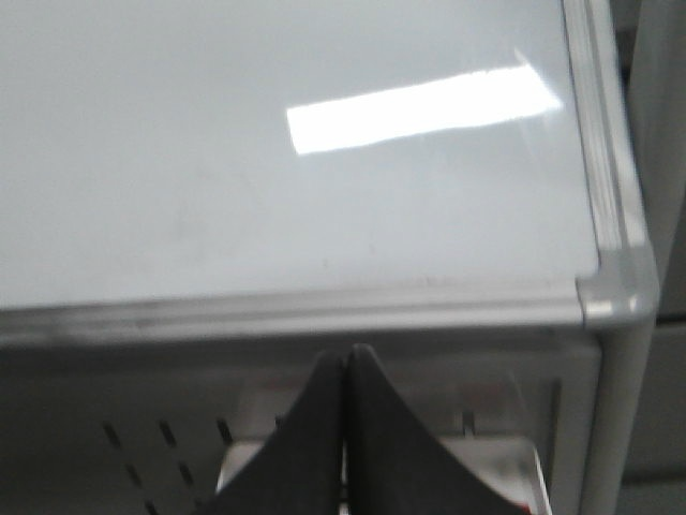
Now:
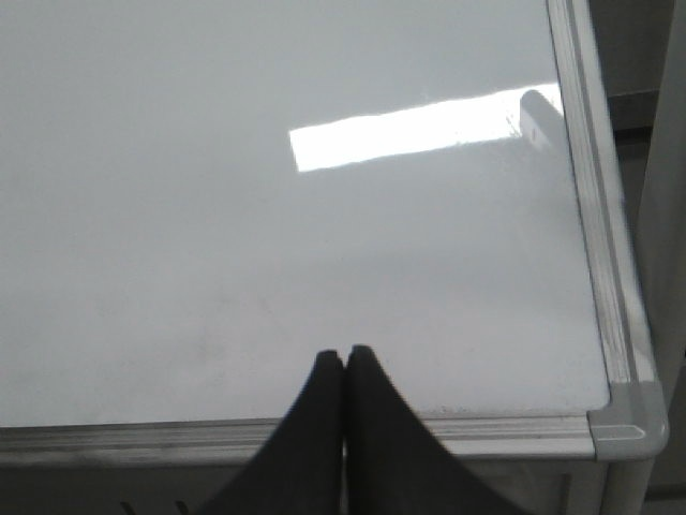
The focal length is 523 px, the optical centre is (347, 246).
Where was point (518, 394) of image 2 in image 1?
[504, 263]
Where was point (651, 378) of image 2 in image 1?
[642, 241]
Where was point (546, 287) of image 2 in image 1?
[534, 157]
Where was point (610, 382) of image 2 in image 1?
[599, 247]
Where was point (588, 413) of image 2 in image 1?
[577, 279]
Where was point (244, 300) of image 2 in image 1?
[223, 182]
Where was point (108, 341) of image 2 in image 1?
[83, 225]
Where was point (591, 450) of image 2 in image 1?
[579, 317]
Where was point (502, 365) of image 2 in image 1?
[488, 236]
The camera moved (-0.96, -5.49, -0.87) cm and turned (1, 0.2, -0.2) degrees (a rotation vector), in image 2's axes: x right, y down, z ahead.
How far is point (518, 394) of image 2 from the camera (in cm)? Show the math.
Match in image 1: (504, 263)
Lens distortion: small
Corrected for the turn = (504, 263) rotated by (-1, -0.2, 0.2) degrees = (502, 273)
Parallax in y = 273 - 394 = -121 px
Pixels from centre = 273 - 246 = 27 px
Depth = (focal length × move down - pixels from centre × move ahead) / parallax = (523 × (-5.49) - 27 × (-0.87)) / (-121) = (-2871.27 - (-23.49)) / (-121) = -2847.78 / (-121) = 23.5 cm
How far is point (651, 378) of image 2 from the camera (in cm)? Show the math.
Match in image 1: (642, 241)
Lens distortion: small
Corrected for the turn = (642, 241) rotated by (-1, -0.2, 0.2) degrees = (640, 251)
Parallax in y = 251 - 378 = -127 px
Pixels from centre = 251 - 246 = 5 px
Depth = (focal length × move down - pixels from centre × move ahead) / parallax = (523 × (-5.49) - 5 × (-0.87)) / (-127) = (-2871.27 - (-4.35)) / (-127) = -2866.92 / (-127) = 22.6 cm
